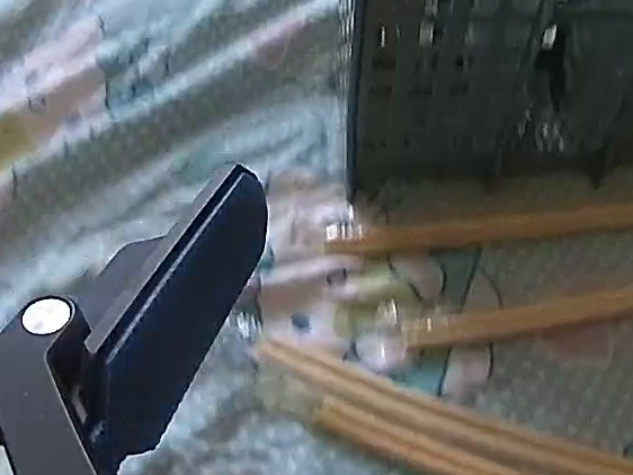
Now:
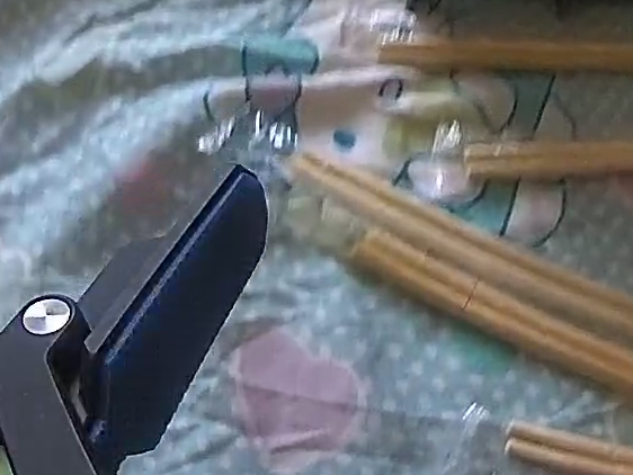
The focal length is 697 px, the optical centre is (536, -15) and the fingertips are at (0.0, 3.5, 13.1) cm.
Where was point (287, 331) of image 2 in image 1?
out of view
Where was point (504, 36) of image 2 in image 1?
[433, 219]
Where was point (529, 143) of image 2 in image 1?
[459, 314]
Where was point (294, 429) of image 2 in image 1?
out of view
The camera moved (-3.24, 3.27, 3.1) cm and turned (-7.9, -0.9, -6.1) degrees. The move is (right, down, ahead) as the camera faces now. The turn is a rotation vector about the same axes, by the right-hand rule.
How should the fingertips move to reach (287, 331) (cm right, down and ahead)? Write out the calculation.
Match in image 1: out of view, so can't triangulate
Estimated depth ≈ 14.8 cm
Right of the camera ≈ -6.1 cm
Down from the camera ≈ 8.5 cm
From the fingertips = (right, down, depth) − fingertips = (-6.1, 8.5, 14.8) − (0.0, 3.5, 13.1) = (-6.1, 5.0, 1.7) cm
Between the fingers? no
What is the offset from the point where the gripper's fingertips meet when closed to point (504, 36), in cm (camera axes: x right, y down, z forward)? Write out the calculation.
Match in image 1: (433, 219)
Lens distortion: too large to triangulate
Estimated depth ≈ 23.9 cm
Right of the camera = (x − centre x) × depth / focal length = (504 − 536) × 23.9 / 697 = -1.1 cm
Down from the camera = (y − centre y) × depth / focal length = (36 − (-15)) × 23.9 / 697 = 1.7 cm
From the fingertips = (right, down, depth) − fingertips = (-1.1, 1.7, 23.9) − (0.0, 3.5, 13.1) = (-1.1, -1.8, 10.8) cm
Between the fingers? no
